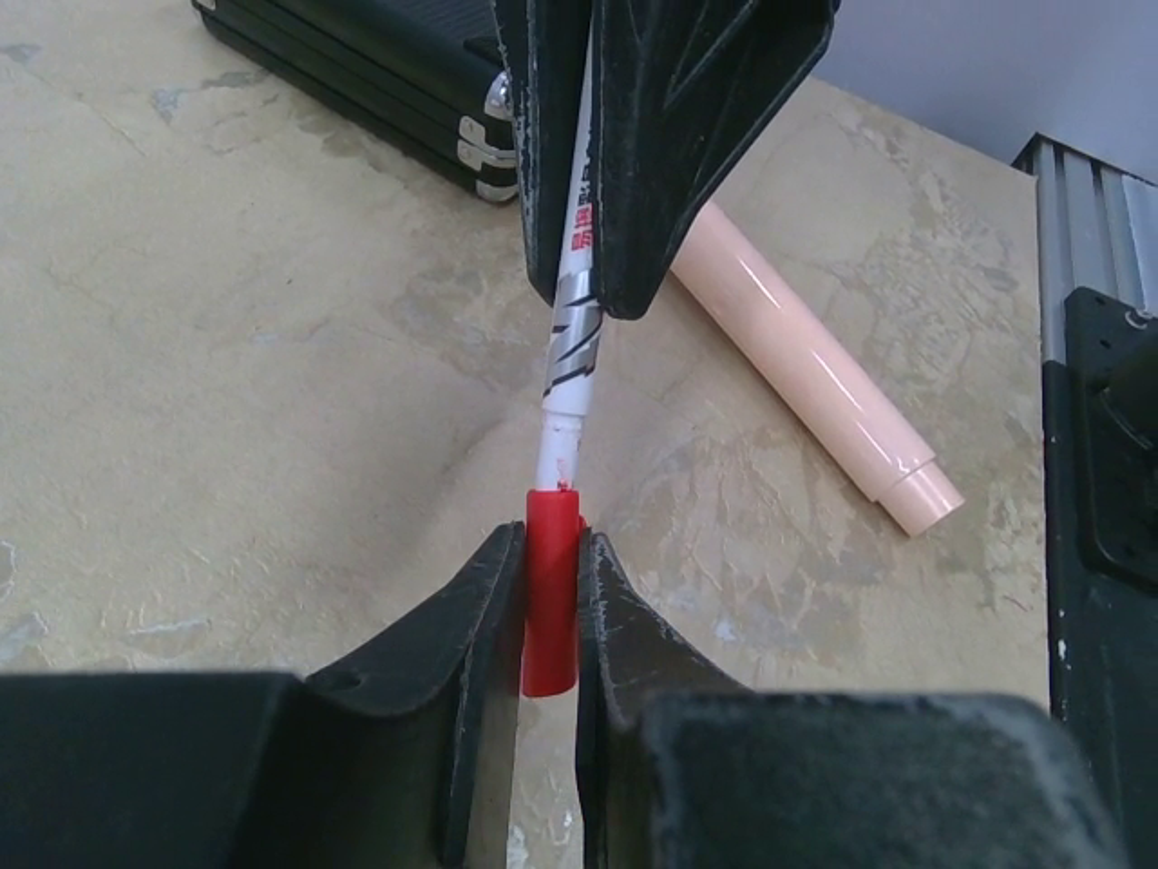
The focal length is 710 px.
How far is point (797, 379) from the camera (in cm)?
29.2
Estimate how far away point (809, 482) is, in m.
0.289
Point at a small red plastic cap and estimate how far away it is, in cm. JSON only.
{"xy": [552, 511], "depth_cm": 14.1}
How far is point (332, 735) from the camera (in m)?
0.041
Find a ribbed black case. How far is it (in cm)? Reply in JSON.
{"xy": [411, 67], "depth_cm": 31.1}
